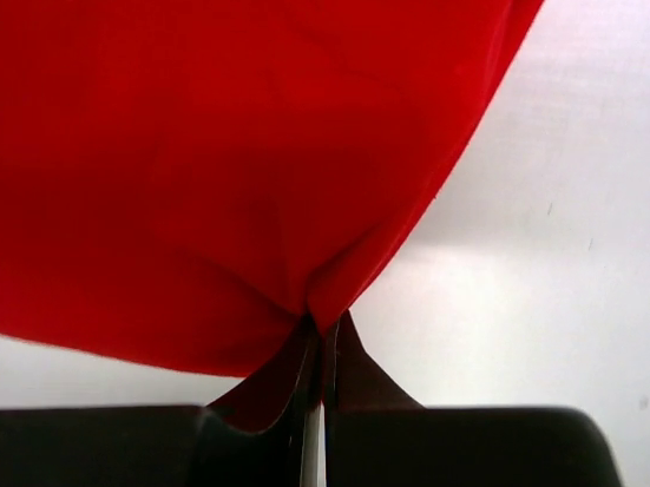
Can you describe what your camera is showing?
A piece of bright red fabric is pinched between the dark jaws of my gripper, with a pale surface behind it.
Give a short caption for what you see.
Red fabric held in a gripper
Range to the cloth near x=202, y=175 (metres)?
Approx. 0.155 m.
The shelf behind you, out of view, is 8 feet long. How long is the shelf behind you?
8 feet
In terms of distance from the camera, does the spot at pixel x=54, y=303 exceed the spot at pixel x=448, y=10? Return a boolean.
True
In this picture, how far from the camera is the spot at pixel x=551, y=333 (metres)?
Approx. 0.183 m.
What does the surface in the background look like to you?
Plain, whitish and smooth
